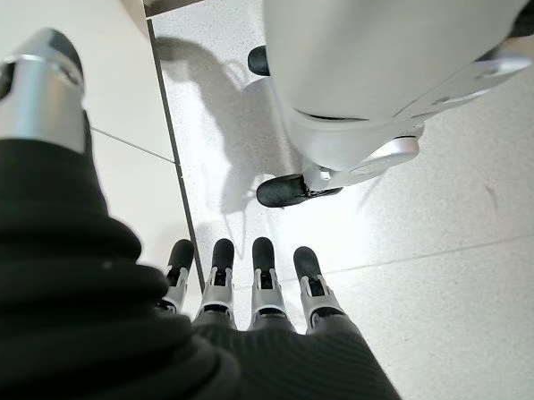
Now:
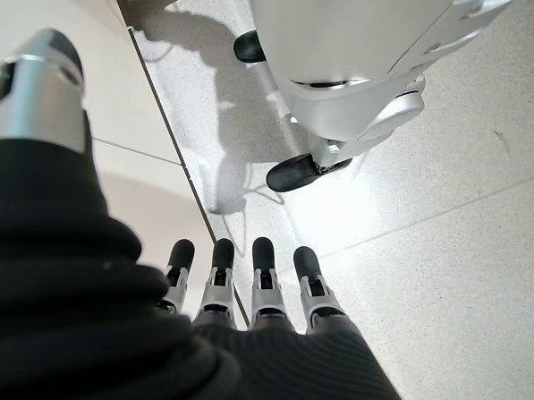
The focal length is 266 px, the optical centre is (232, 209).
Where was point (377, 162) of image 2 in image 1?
[367, 195]
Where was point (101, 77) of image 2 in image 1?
[106, 61]
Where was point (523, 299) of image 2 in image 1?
[487, 356]
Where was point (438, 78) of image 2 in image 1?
[440, 124]
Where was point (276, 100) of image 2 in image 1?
[279, 117]
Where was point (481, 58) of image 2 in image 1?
[485, 113]
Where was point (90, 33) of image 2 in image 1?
[104, 16]
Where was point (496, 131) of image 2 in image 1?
[488, 186]
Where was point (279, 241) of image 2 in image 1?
hidden
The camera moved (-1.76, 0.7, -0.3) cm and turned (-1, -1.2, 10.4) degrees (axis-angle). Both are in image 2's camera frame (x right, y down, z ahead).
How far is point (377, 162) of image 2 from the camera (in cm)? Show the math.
Same point in image 1: (367, 195)
Lens distortion: small
Without the rotation = (367, 195) rotated by (1, 1.2, -10.4) degrees = (369, 165)
Disparity in x = 369 - 377 = -8 px, too small to triangulate
Depth by eye ≈ 54.5 cm
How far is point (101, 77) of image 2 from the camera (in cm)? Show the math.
Same point in image 1: (106, 61)
Lens distortion: small
Without the rotation = (106, 61) rotated by (1, 1.2, -10.4) degrees = (87, 81)
Disparity in x = 87 - 101 = -14 px
Pixels from centre = 87 - 232 = -145 px
Depth = (focal length * move right - pixels from centre * move ahead) / disparity = (266 * (-1.76) - (-145) * (-0.3)) / (-14) = (-468.16 - 43.5) / (-14) = -511.66 / (-14) = 36.5 cm
